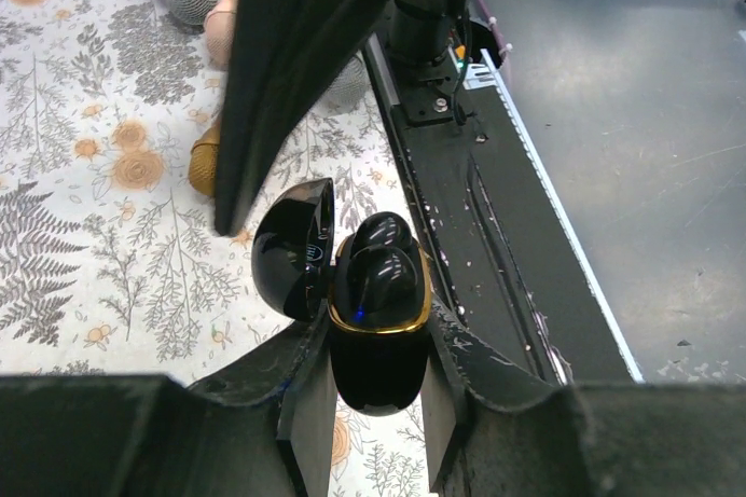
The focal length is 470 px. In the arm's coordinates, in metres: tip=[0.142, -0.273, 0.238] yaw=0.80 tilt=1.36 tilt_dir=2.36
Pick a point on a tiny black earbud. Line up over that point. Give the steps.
Tiny black earbud: at (385, 230)
Going straight down, the gripper lands at: (379, 301)
Gap right in the picture ~ 0.000 m
Gap up in the picture ~ 0.003 m
Picture right, in the arm's axes = (cos(yaw), sin(yaw)) = (cos(0.80), sin(0.80)) = (0.697, 0.717)
Picture up, in the arm's axes = (-sin(yaw), cos(yaw)) = (-0.717, 0.697)
Move = gap right * picture right + gap up * picture up = 0.000 * (0.697, 0.717) + 0.003 * (-0.717, 0.697) = (-0.002, 0.002) m
Target = tip + move = (0.142, -0.273) + (-0.002, 0.002) = (0.140, -0.271) m
Distance to move = sqrt((-0.002)**2 + 0.002**2) = 0.003 m
Lined up already (within 0.02 m)? 0.003 < 0.02, so yes
